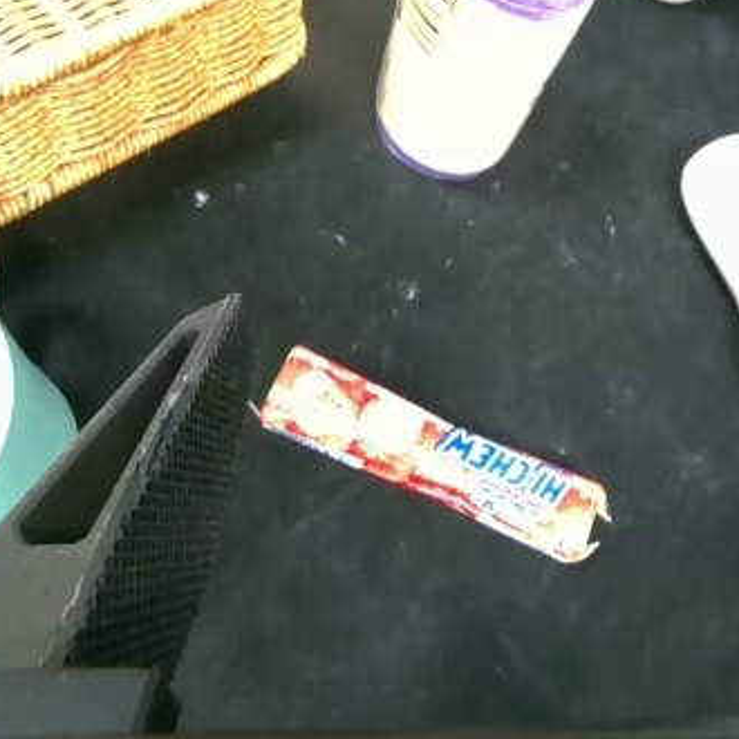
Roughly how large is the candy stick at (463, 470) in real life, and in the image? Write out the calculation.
Actual span ≈ 12.4 cm
Edges: (274, 383), (591, 529)
Span in pixels = √((591 − 274)² + (529 − 383)²) = 349 px
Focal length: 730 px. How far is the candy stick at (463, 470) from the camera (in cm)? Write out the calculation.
Distance = focal length × actual span / span in pixels = 730 × 12.4 / 349 = 25.9 cm
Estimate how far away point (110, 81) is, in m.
0.247
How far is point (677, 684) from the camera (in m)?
0.265
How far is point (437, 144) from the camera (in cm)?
29.6
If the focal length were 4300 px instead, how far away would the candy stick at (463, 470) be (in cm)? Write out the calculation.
Distance = focal length × actual span / span in pixels = 4300 × 12.4 / 349 = 152.8 cm
